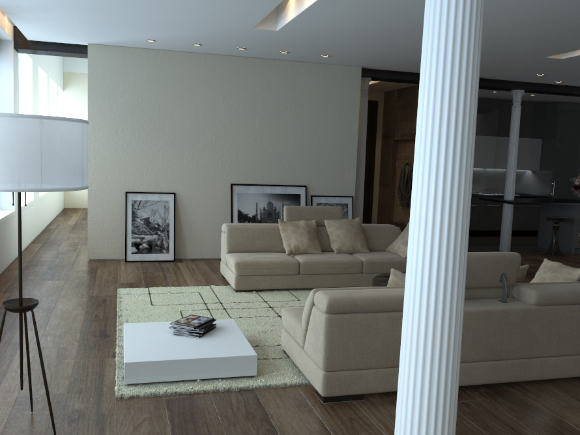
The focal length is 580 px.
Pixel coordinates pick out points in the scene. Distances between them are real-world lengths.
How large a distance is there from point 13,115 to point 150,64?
5.69m

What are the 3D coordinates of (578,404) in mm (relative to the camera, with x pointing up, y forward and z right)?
(-1252, 3883, 1926)

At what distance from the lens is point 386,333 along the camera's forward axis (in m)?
3.77

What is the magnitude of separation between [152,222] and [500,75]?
5979mm

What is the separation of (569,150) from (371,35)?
821 centimetres

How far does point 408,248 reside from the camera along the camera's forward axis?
1707 millimetres

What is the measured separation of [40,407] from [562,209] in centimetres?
989

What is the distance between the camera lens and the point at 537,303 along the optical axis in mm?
4092

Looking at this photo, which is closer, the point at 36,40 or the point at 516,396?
the point at 516,396

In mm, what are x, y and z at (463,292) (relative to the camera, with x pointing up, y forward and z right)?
(-216, 1681, 503)

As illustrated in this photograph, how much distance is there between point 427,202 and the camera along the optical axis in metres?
1.64

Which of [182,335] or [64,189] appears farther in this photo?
[182,335]

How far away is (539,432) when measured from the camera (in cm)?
345

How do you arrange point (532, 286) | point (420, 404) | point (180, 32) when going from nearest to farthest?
point (420, 404) → point (532, 286) → point (180, 32)

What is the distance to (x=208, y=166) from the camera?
8476 mm

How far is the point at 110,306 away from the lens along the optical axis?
19.0 feet

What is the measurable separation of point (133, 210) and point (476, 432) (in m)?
5.97

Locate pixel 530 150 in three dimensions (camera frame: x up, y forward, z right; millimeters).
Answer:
(1509, 13150, 5425)

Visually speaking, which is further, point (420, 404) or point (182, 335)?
point (182, 335)

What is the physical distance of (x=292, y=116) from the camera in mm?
8751

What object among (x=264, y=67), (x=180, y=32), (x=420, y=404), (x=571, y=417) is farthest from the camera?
(x=264, y=67)

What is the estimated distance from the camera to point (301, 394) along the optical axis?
3842mm

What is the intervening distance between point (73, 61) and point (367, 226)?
10423mm
